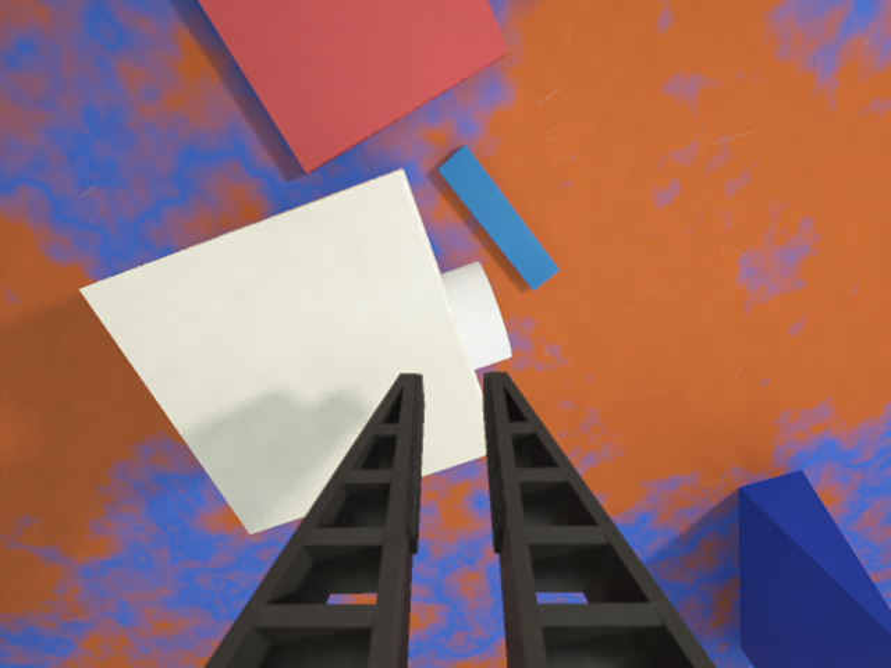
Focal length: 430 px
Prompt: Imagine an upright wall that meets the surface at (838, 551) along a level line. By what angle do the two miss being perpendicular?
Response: 90°

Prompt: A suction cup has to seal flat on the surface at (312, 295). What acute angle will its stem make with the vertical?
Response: 0°

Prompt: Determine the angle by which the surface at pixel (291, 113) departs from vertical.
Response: 90°

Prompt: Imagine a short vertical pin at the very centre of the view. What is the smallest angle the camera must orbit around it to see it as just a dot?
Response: 22°

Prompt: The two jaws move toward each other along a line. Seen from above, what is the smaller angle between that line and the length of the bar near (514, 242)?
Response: 51°

